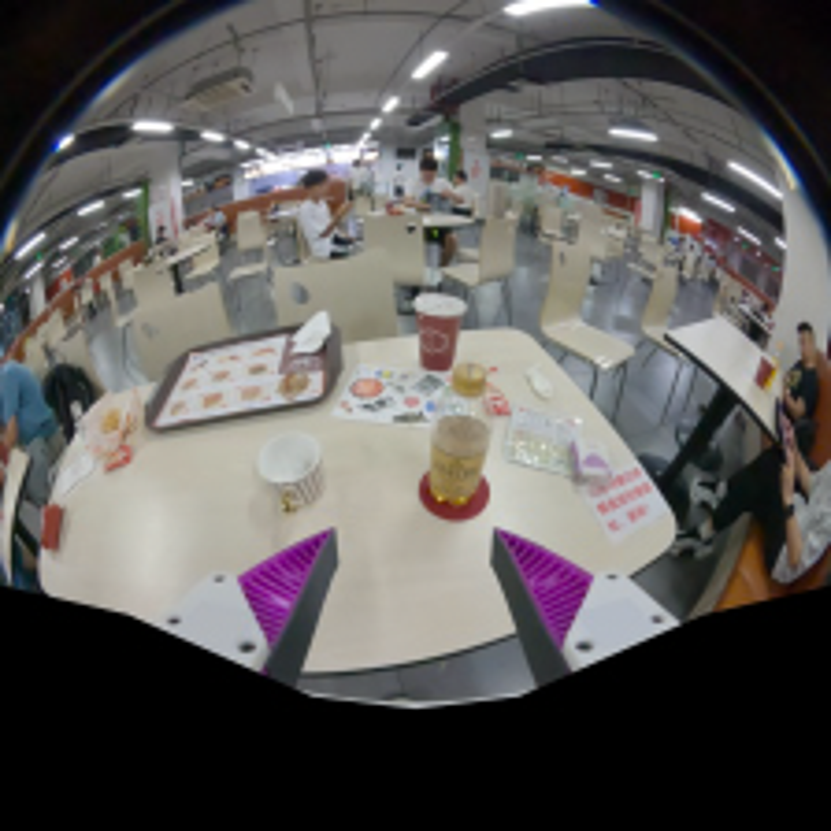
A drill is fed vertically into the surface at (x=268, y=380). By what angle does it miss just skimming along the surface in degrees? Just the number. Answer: 88
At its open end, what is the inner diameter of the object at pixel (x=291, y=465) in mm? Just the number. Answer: 73
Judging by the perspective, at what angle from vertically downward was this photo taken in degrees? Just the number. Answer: 48
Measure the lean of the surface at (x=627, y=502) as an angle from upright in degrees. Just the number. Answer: 89
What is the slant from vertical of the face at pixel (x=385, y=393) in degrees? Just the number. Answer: 89
